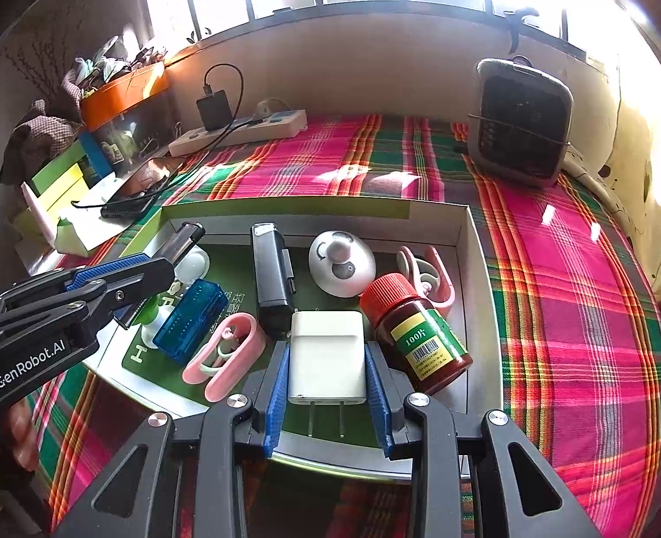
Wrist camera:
Question: How far is the surface at (474, 453) to the box at (474, 255)? Roughly is fine.
Answer: 10 centimetres.

Question: What is the depth value of the box at (474, 255)? Roughly is fine.
Answer: 13 centimetres.

Question: Give an estimate of the distance between the surface at (186, 215) and the white charger at (327, 360). Roughly is fine.
Answer: 17 centimetres.

Question: Estimate how far from the lens the surface at (283, 332) is. Roughly is fine.
Answer: 14 centimetres.

Question: Need depth of the surface at (101, 299) from the camera. Roughly is fine.
Answer: 8 centimetres.

